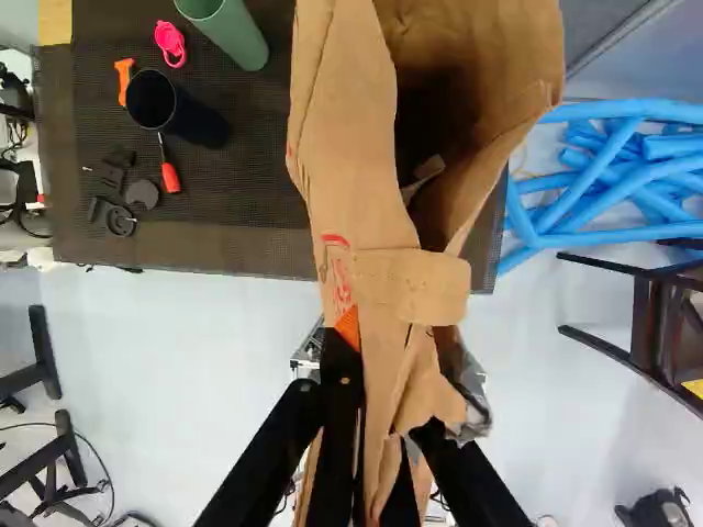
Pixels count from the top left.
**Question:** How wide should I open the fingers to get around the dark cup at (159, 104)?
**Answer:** Approx. 2.9 in

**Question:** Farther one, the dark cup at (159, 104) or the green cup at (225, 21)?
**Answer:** The dark cup

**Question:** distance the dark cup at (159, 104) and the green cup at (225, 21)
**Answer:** Approx. 7.3 in

